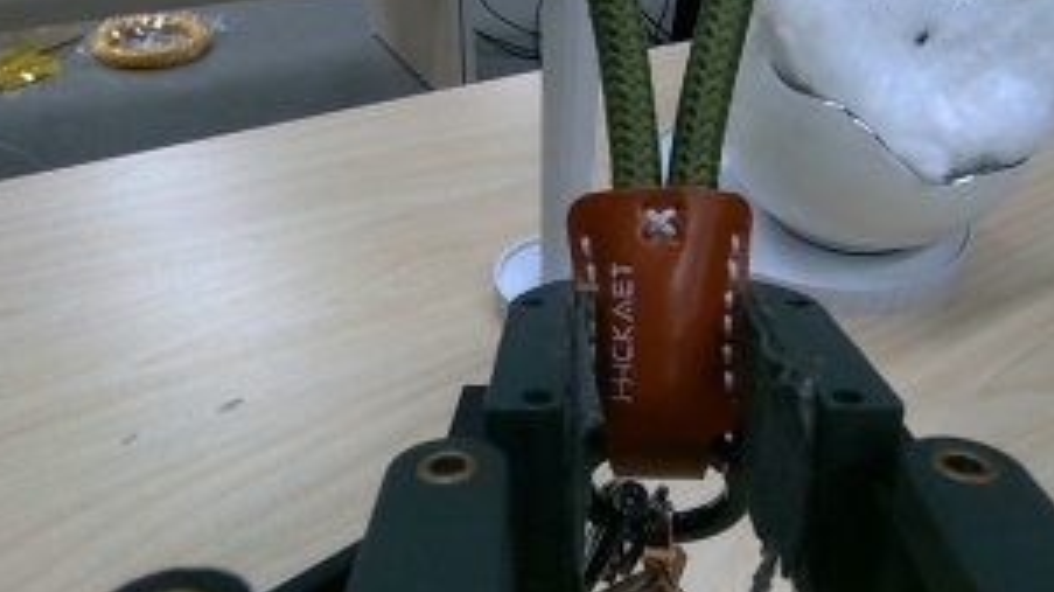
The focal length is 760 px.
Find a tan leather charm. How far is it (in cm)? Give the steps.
Pixel: (656, 239)
Endpoints: (660, 190), (660, 474)
Size in the image = 474 - 190 = 284 px
Physical size ~ 3.7 cm
Depth = focal length * physical size / size in the image = 760 * 3.7 / 284 = 9.9 cm
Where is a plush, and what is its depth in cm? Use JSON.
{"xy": [922, 8], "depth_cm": 29.8}
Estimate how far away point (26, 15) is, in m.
1.224
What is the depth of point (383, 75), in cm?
187.3
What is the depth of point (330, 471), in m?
0.253
